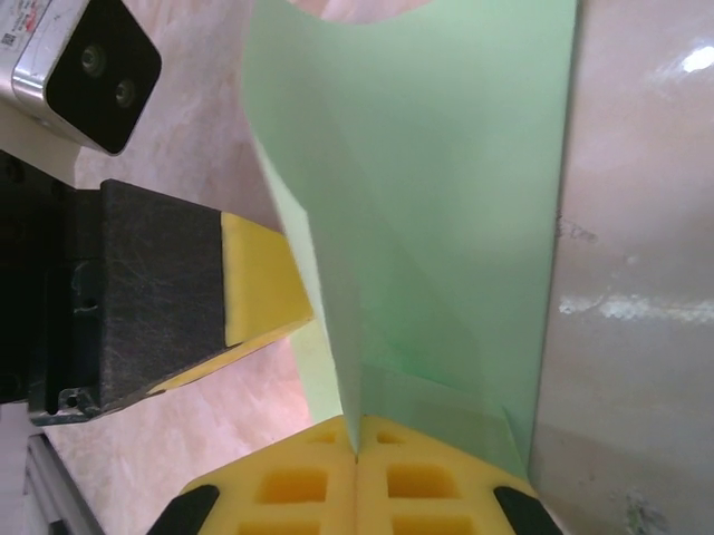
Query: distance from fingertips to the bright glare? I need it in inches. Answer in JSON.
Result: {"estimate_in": 3.7}
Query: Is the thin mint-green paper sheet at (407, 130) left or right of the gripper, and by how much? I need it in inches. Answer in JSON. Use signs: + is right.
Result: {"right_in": 0.5}
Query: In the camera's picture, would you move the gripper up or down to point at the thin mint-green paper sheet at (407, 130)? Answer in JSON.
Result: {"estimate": "up"}
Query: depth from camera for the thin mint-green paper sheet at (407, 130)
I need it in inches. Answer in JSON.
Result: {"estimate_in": 4.3}
